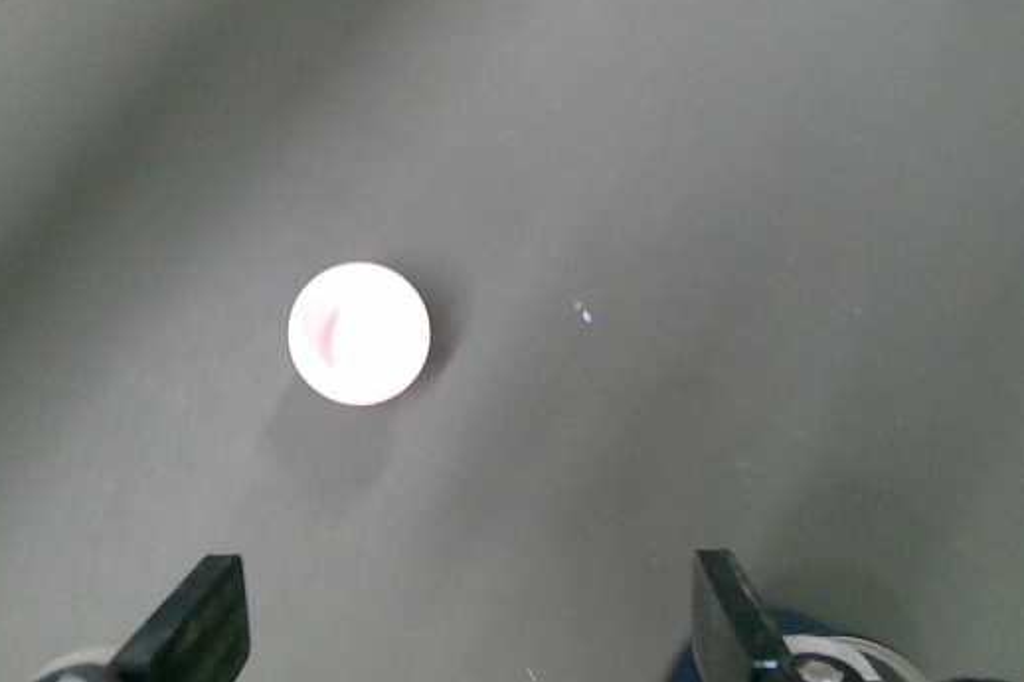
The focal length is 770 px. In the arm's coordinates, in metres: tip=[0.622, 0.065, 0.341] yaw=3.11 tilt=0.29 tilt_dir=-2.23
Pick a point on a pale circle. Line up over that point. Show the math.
Pale circle: at (358, 333)
Where the gripper would land: (416, 484)
Offset right in the image ≈ -0.038 m
Offset up in the image ≈ 0.097 m
Image right, in the arm's axes = (cos(yaw), sin(yaw)) = (cos(3.11), sin(3.11)) = (-1.000, 0.032)
Image up, in the arm's axes = (-sin(yaw), cos(yaw)) = (-0.032, -1.000)
Move = offset right * image right + offset up * image up = -0.038 * (-1.000, 0.032) + 0.097 * (-0.032, -1.000) = (0.035, -0.098) m
Goal = tip + move = (0.622, 0.065) + (0.035, -0.098) = (0.657, -0.033) m
Distance to move = sqrt(0.035^2 + (-0.098)^2) = 0.104 m
Lined up to begin with (within 0.02 m)? 0.104 >= 0.02, so no
